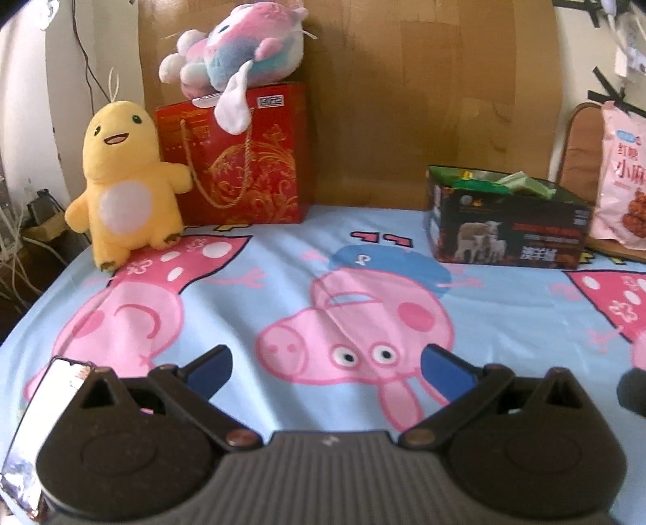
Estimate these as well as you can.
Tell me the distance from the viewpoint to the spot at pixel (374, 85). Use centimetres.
Roughly 37.7 centimetres
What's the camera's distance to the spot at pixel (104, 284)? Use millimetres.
Roughly 300 millimetres
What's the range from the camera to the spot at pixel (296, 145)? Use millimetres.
Roughly 364 millimetres
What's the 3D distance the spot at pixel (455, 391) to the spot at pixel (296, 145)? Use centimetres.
Roughly 35.0 centimetres
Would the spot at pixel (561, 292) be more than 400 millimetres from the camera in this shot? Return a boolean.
False
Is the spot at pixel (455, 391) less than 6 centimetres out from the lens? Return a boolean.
False
